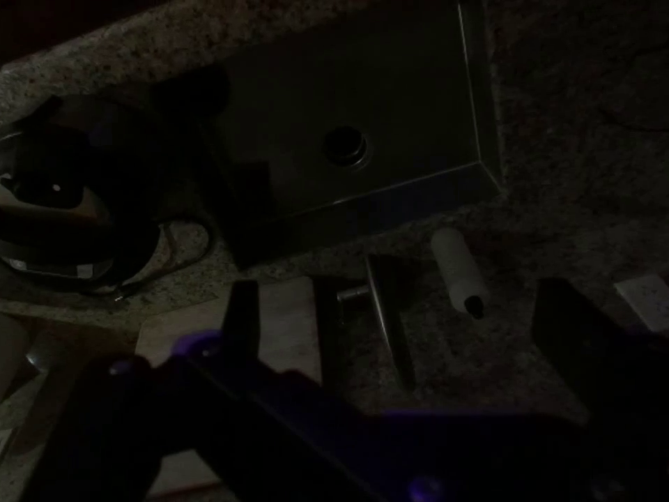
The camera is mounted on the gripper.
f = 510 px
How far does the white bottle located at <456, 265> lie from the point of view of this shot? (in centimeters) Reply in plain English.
In this image, the depth of the white bottle located at <456, 265> is roughly 90.9 cm.

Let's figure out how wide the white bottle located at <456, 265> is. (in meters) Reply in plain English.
The width across the white bottle located at <456, 265> works out to 0.065 m.

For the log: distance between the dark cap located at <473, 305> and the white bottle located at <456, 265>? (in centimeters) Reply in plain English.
The direct distance between the dark cap located at <473, 305> and the white bottle located at <456, 265> works out to 9.1 cm.

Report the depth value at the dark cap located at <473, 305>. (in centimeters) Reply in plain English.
In camera coordinates, the dark cap located at <473, 305> has a depth of 84.7 cm.

